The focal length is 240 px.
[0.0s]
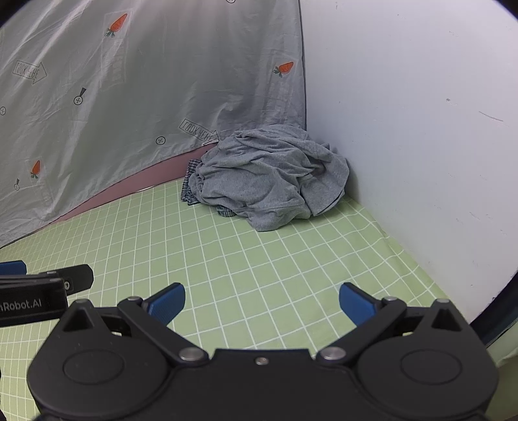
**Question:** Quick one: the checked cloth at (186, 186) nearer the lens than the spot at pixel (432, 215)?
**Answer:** No

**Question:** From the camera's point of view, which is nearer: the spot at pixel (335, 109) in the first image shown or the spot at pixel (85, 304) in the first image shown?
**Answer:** spot at pixel (85, 304) in the first image shown

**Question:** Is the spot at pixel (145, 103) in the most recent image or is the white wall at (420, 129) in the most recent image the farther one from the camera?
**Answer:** spot at pixel (145, 103) in the most recent image

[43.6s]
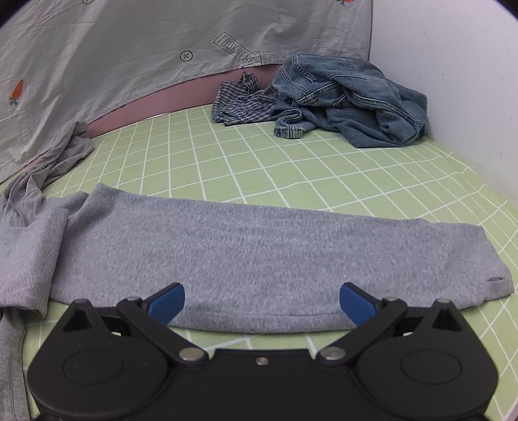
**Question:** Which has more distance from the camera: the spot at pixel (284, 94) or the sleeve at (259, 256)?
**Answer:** spot at pixel (284, 94)

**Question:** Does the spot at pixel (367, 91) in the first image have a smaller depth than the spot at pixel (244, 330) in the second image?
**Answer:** No

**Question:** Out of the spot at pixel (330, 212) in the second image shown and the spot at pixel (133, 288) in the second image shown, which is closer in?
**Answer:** spot at pixel (133, 288) in the second image shown

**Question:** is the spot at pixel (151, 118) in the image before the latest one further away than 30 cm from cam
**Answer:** Yes

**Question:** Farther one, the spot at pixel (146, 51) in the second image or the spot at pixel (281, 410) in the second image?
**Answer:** spot at pixel (146, 51) in the second image

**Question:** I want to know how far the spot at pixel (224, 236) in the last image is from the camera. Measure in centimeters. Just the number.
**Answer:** 20.9

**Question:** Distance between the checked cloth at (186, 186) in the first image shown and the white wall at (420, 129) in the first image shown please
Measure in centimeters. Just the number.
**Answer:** 57.4

